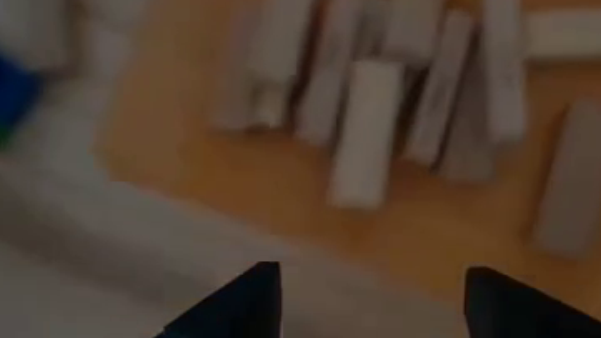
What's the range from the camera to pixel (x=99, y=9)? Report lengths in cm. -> Pixel (x=99, y=9) sits about 33.5 cm away.
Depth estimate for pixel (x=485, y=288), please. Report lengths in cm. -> 9.3 cm from the camera.
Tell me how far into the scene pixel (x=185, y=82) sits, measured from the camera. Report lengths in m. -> The camera is 0.317 m from pixel (x=185, y=82).
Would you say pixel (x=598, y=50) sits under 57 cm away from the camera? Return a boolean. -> True
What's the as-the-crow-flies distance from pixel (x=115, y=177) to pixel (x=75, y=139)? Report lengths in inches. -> I'd say 1.4 in.
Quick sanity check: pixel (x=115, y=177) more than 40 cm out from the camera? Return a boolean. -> False
